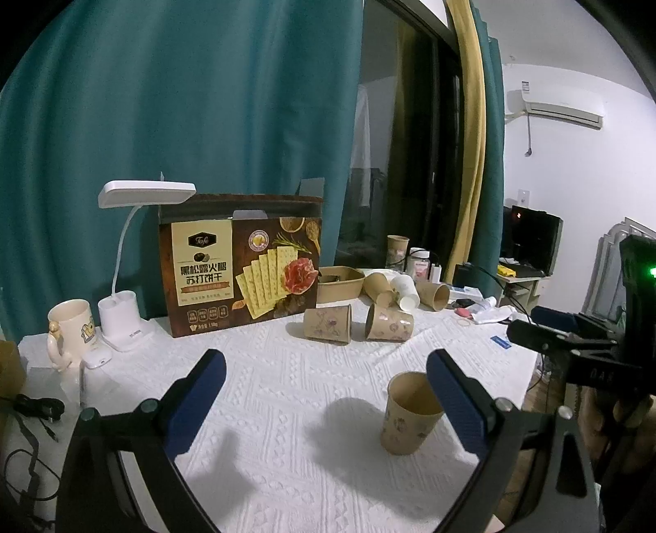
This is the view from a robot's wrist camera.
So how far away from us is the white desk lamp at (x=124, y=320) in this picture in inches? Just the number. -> 14.1
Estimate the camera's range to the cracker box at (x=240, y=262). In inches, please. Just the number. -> 17.7
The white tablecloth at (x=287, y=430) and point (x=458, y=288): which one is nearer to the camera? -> white tablecloth at (x=287, y=430)
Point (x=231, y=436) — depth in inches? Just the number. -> 9.5
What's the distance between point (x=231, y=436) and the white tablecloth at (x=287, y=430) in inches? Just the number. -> 2.7
